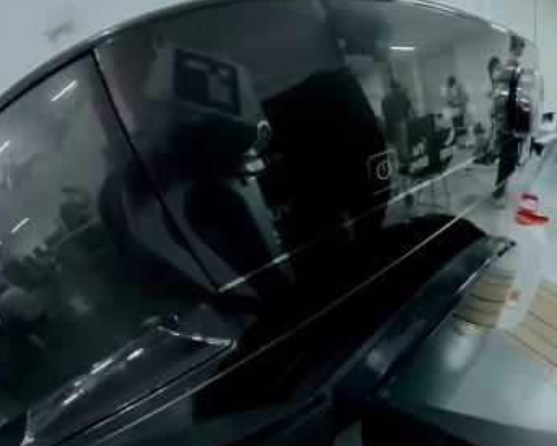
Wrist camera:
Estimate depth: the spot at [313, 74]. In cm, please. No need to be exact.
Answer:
It's about 8 cm away.
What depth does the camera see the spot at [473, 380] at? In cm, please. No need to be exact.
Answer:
The depth is 51 cm.
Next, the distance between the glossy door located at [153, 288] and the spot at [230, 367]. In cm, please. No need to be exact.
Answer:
That's roughly 6 cm.
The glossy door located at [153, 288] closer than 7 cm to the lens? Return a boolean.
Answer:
False
